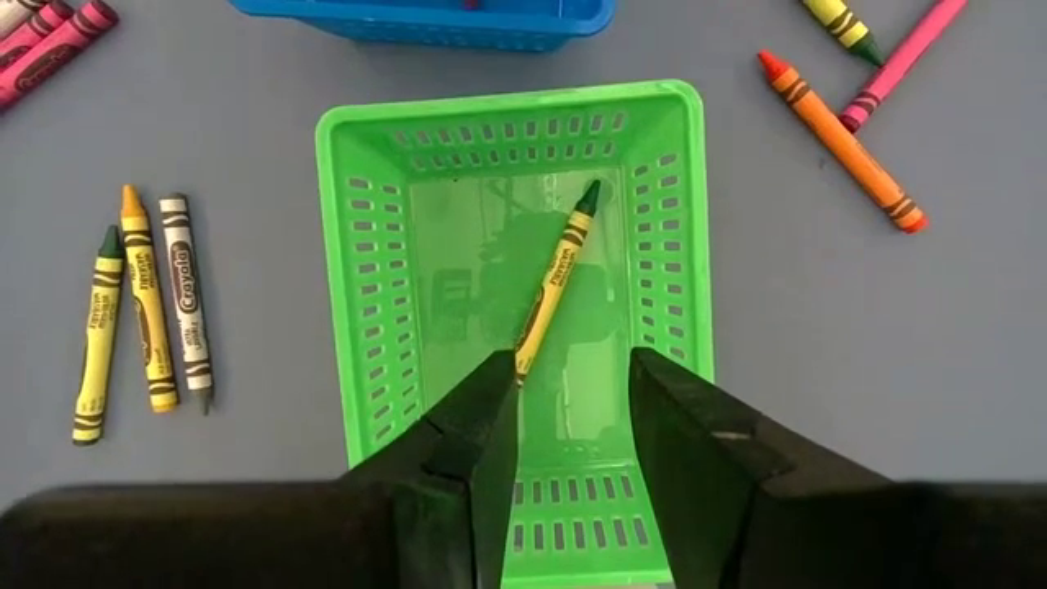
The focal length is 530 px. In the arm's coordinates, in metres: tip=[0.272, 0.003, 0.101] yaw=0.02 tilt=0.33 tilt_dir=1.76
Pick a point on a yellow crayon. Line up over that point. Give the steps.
Yellow crayon: pixel (552, 285)
Going straight down, the gripper lands at: (563, 330)
Offset right in the image ≈ -0.005 m
Offset up in the image ≈ 0.018 m
Image right, in the arm's axes = (cos(yaw), sin(yaw)) = (cos(0.02), sin(0.02)) = (1.000, 0.020)
Image up, in the arm's axes = (-sin(yaw), cos(yaw)) = (-0.020, 1.000)
Move = offset right * image right + offset up * image up = -0.005 * (1.000, 0.020) + 0.018 * (-0.020, 1.000) = (-0.005, 0.018) m
New position = tip + move = (0.272, 0.003) + (-0.005, 0.018) = (0.267, 0.021) m
Length of the move = sqrt((-0.005)^2 + 0.018^2) = 0.019 m
Lined up to begin with (within 0.02 m)? 0.019 < 0.02, so yes
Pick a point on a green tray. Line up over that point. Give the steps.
Green tray: pixel (352, 295)
Going straight down, the gripper lands at: (563, 330)
Offset right in the image ≈ -0.066 m
Offset up in the image ≈ 0.015 m
Image right, in the arm's axes = (cos(yaw), sin(yaw)) = (cos(0.02), sin(0.02)) = (1.000, 0.020)
Image up, in the arm's axes = (-sin(yaw), cos(yaw)) = (-0.020, 1.000)
Move = offset right * image right + offset up * image up = -0.066 * (1.000, 0.020) + 0.015 * (-0.020, 1.000) = (-0.066, 0.014) m
New position = tip + move = (0.272, 0.003) + (-0.066, 0.014) = (0.206, 0.017) m
Length of the move = sqrt((-0.066)^2 + 0.014^2) = 0.067 m
Lined up to begin with (within 0.02 m)? 0.067 >= 0.02, so no
